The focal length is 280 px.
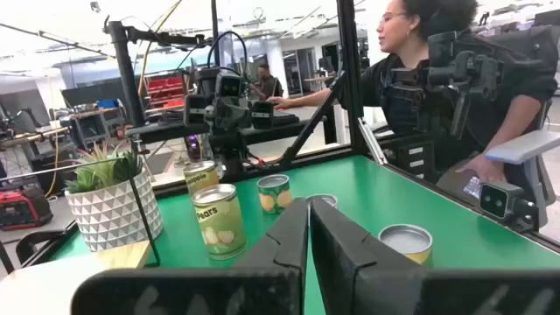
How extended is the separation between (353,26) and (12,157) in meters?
4.904

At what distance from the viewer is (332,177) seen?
0.688 metres

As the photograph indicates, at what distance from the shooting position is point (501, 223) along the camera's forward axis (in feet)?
1.310

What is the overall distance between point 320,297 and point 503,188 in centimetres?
29.8

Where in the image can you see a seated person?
(398, 37)

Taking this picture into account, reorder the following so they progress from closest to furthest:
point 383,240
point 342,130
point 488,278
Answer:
point 488,278 → point 383,240 → point 342,130

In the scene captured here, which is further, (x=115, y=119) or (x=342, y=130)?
(x=115, y=119)

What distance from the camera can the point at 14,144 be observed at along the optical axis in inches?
149.95

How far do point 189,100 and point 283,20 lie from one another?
146.54 inches

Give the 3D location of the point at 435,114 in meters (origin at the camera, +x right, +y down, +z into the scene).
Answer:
(0.430, -0.129, 0.793)

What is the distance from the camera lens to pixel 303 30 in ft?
12.697

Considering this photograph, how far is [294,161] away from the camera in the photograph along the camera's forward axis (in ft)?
2.639

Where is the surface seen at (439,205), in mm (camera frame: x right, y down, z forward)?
(269, 77, 481)

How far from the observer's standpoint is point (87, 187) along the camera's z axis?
473 mm

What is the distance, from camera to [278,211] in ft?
1.803

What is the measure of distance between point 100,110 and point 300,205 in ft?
16.839

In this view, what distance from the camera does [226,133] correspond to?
2.337 ft

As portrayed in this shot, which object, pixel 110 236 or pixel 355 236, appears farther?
pixel 110 236
